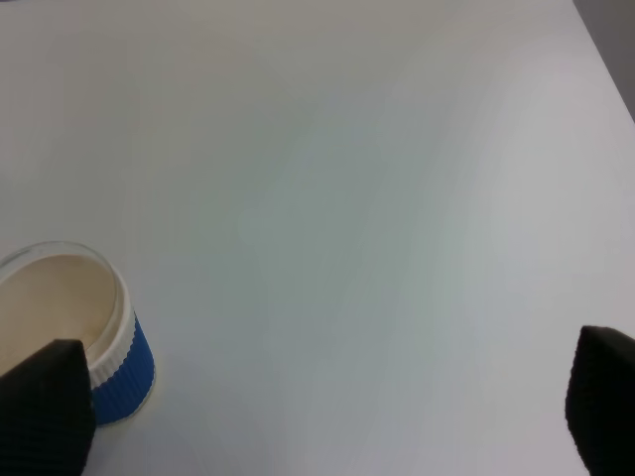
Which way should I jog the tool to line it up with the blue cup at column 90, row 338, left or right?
left
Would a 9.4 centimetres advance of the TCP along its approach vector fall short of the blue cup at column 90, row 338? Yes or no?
yes
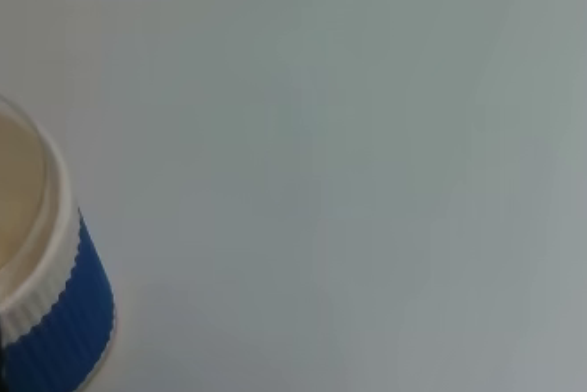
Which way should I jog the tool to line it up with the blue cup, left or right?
left
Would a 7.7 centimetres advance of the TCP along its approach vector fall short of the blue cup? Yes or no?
yes
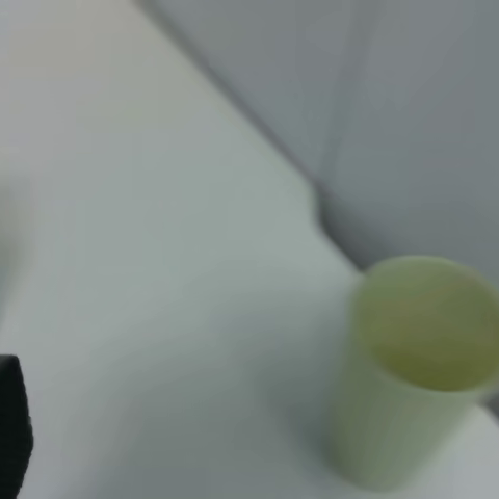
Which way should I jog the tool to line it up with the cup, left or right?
right
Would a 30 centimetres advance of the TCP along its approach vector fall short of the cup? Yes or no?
no
